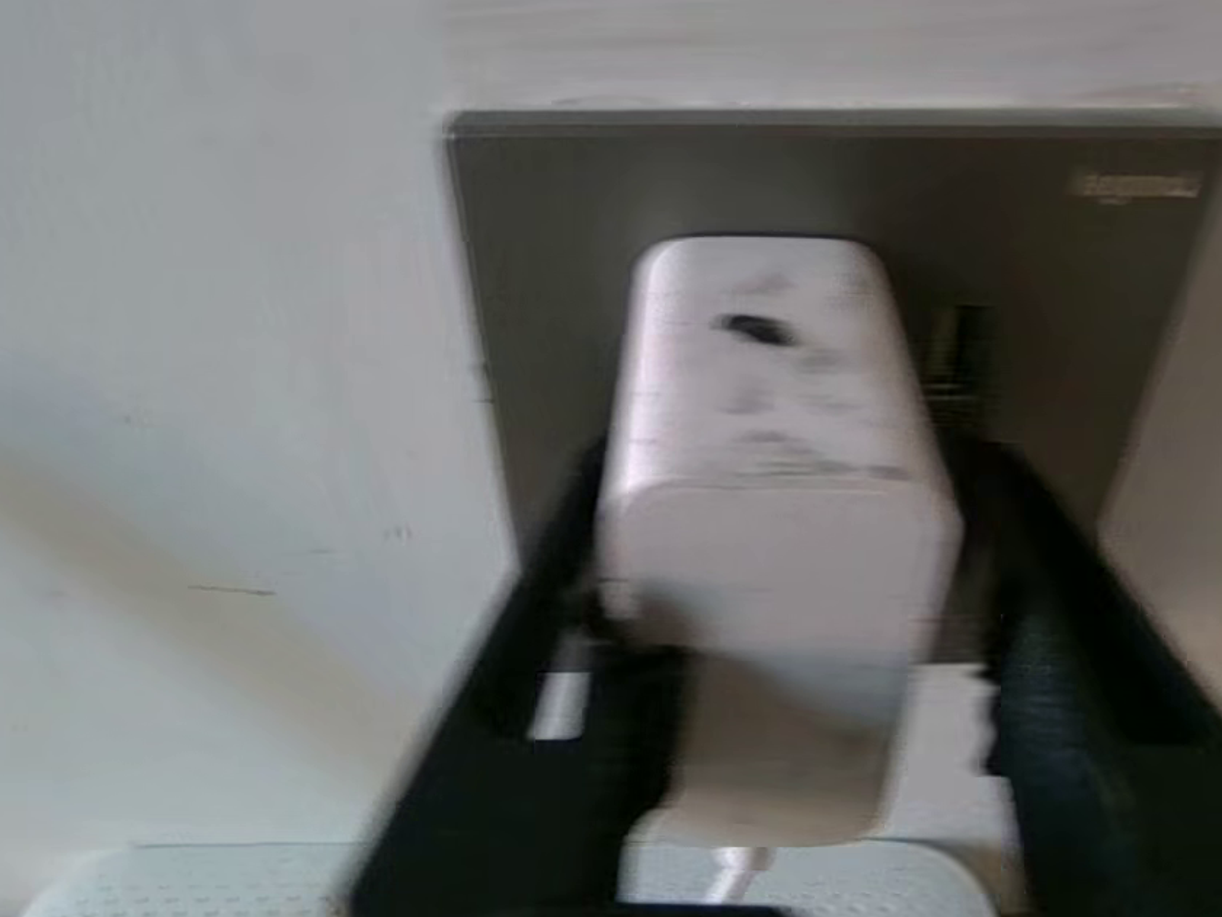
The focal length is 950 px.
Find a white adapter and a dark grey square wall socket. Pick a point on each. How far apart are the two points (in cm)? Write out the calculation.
White adapter: pixel (776, 502), depth ~ 8.5 cm
Dark grey square wall socket: pixel (1029, 211), depth ~ 11.0 cm
Offset across the image ~ 4.6 cm
Depth offset = 11.0 - 8.5 = 2.5 cm
Straight-line distance = sqrt(offset across the image**2 + depth offset**2) = sqrt(4.6**2 + 2.5**2) = 5.2 cm
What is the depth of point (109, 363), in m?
0.130
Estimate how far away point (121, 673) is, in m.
0.171
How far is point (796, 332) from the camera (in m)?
0.101
